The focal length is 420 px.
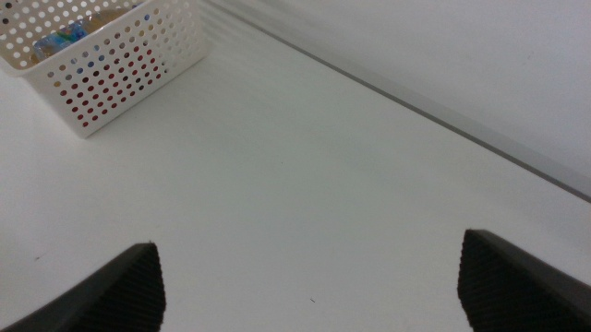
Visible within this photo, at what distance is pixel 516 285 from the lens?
9.0cm

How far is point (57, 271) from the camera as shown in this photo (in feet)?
1.559

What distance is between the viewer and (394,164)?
1.797 ft

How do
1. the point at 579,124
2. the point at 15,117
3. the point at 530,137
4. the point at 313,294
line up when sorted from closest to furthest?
1. the point at 313,294
2. the point at 579,124
3. the point at 530,137
4. the point at 15,117

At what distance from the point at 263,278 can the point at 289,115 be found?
237mm

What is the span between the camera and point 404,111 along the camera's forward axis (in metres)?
0.599

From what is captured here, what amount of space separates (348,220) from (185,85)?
320mm

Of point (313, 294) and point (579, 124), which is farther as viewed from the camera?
point (579, 124)

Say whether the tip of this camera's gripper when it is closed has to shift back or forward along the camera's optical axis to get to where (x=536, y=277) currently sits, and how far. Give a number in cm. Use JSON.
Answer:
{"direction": "back", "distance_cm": 3.3}

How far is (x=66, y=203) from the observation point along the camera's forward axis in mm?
522

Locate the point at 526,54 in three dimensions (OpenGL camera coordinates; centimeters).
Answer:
(26.9, 12.9, -47.5)

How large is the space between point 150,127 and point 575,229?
1.813 ft

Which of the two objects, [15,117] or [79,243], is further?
[15,117]

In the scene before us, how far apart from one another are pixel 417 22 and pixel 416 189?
0.712ft

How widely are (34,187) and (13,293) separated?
0.453ft

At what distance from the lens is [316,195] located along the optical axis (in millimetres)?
518

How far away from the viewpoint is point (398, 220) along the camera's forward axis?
0.502 metres

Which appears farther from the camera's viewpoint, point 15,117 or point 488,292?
point 15,117

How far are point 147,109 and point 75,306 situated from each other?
55.2 centimetres

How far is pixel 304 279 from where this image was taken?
460 mm

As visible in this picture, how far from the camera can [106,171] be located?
0.543m

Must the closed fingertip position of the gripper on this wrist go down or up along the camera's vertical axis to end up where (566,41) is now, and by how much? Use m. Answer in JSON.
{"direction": "up", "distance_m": 0.165}

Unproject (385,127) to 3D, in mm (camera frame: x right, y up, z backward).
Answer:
(134, 56, -580)

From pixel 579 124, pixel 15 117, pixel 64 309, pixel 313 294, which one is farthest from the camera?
pixel 15 117

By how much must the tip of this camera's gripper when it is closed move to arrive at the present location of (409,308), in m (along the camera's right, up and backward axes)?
(0.120, -0.117, -0.325)

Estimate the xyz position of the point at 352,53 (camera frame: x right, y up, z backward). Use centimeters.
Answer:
(10.0, 18.2, -66.3)

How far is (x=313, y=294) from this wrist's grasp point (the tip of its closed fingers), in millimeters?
349
